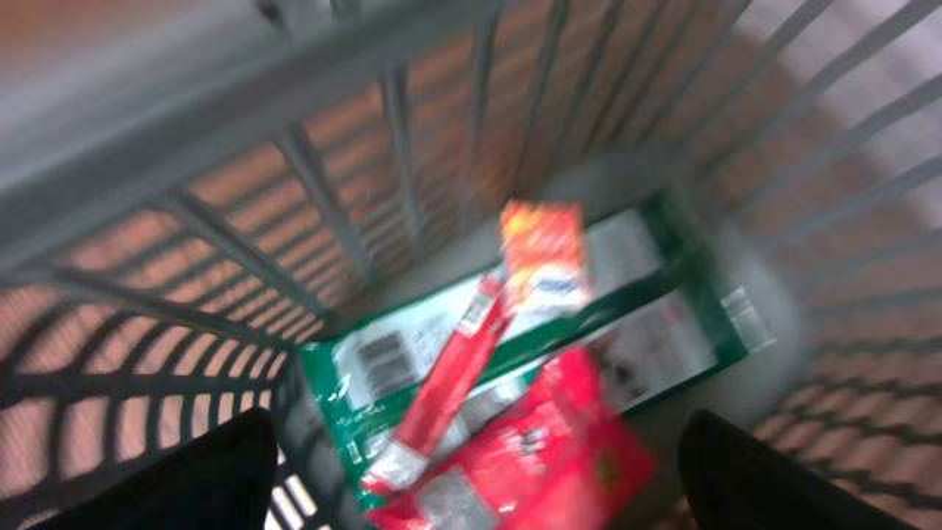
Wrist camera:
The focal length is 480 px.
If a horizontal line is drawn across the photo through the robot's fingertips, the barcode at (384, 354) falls above it.
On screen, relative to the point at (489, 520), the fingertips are higher.
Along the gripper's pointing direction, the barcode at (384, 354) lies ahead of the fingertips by 20 centimeters.
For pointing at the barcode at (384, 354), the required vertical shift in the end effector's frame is down.
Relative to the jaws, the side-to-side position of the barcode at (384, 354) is 6 centimeters left.
